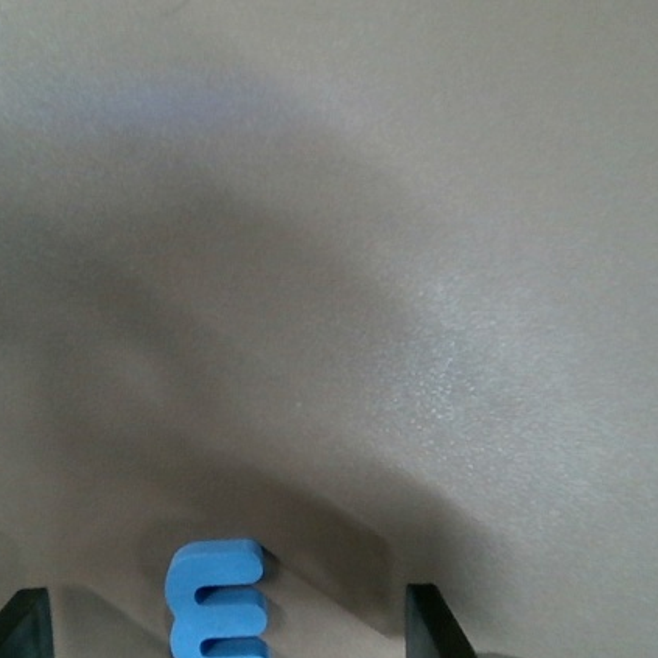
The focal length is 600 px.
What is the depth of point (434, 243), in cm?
13.6
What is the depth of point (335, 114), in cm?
13.3
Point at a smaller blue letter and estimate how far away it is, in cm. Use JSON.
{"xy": [220, 610], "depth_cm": 14.5}
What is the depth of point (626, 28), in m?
0.13
